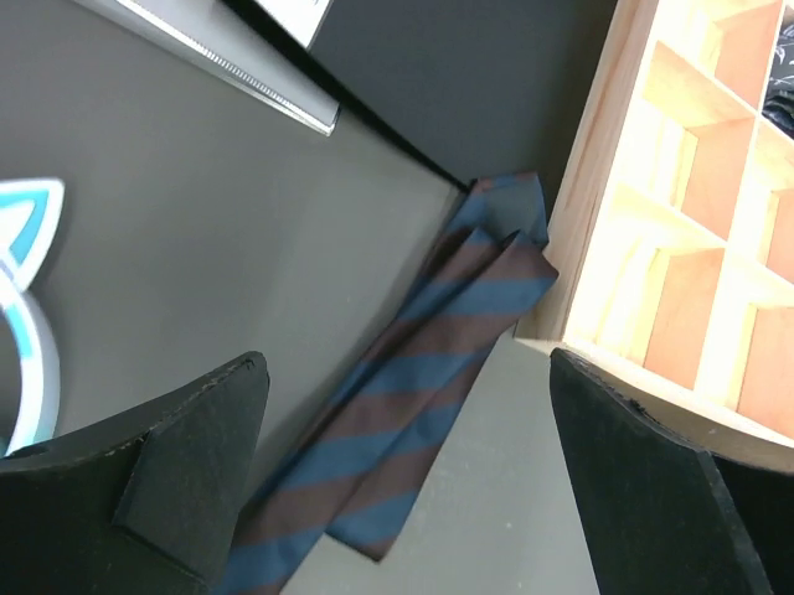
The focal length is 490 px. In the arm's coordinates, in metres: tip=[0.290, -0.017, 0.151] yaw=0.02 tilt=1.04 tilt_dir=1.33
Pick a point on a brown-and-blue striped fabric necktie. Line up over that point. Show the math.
Brown-and-blue striped fabric necktie: at (349, 484)
Spot straight below the gripper: (314, 358)
Error right in the image ≈ 0.014 m
Error up in the image ≈ -0.064 m
Image right, in the arm's axes = (cos(yaw), sin(yaw)) = (cos(0.02), sin(0.02)) = (1.000, 0.020)
Image up, in the arm's axes = (-sin(yaw), cos(yaw)) = (-0.020, 1.000)
Move = error right · image right + error up · image up = 0.014 · (1.000, 0.020) + (-0.064) · (-0.020, 1.000) = (0.015, -0.064) m
New position = tip + move = (0.290, -0.017) + (0.015, -0.064) = (0.305, -0.081) m
Length of the move = √(0.015² + (-0.064)²) = 0.066 m
Already lined up (within 0.02 m)? 0.066 ≥ 0.02, so no
